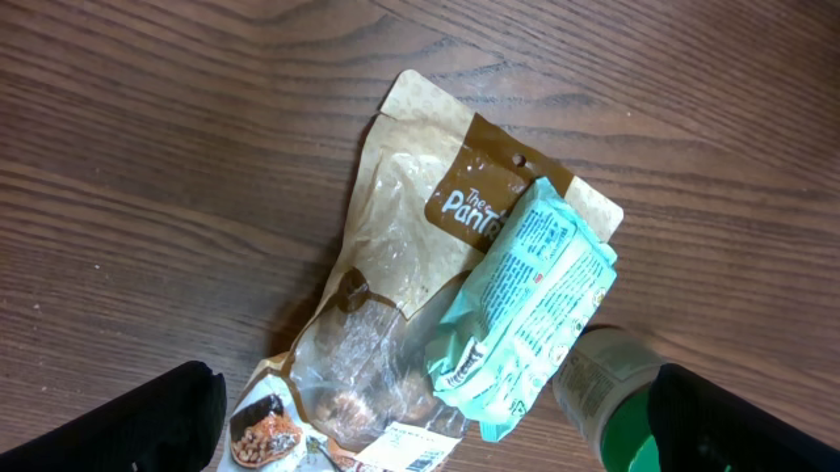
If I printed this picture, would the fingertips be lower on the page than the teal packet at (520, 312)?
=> Yes.
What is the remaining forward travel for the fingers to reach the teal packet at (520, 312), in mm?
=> The approach depth from the fingertips to the teal packet at (520, 312) is about 105 mm.
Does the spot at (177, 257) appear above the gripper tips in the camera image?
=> Yes.
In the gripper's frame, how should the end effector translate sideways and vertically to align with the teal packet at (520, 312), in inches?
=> The alignment correction needed for the teal packet at (520, 312) in gripper coordinates is 2.0 in to the right and 2.2 in down.
